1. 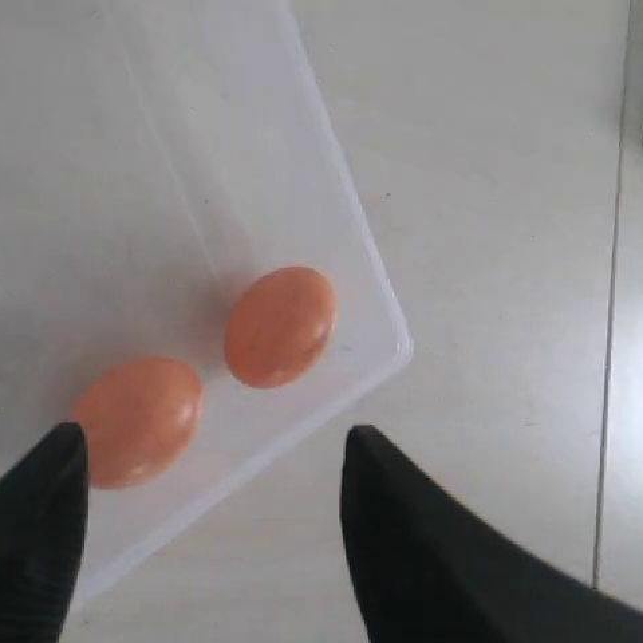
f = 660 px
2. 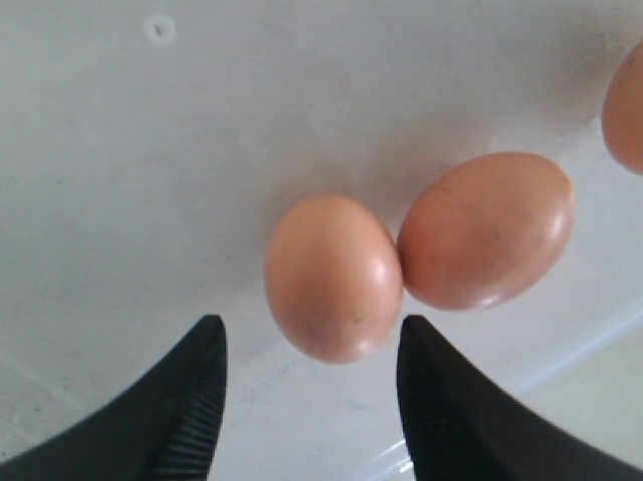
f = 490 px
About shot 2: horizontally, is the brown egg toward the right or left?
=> right
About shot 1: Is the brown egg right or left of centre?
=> left
